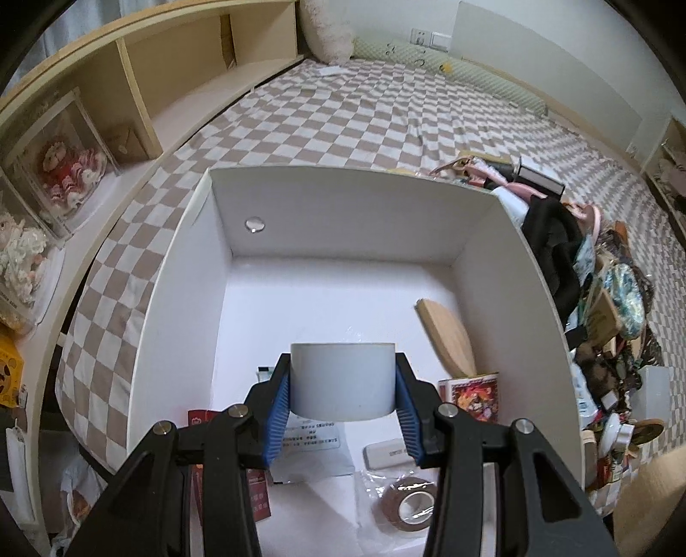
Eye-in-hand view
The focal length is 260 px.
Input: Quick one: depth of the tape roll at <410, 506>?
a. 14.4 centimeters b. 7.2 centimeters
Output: a
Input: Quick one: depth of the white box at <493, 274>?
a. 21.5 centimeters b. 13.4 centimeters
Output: a
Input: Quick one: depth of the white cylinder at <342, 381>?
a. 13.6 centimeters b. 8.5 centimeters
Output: b
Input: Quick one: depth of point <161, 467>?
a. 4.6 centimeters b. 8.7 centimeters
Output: a
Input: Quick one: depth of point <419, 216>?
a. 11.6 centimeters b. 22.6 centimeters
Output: b
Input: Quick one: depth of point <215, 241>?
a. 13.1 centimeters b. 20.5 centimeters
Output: b
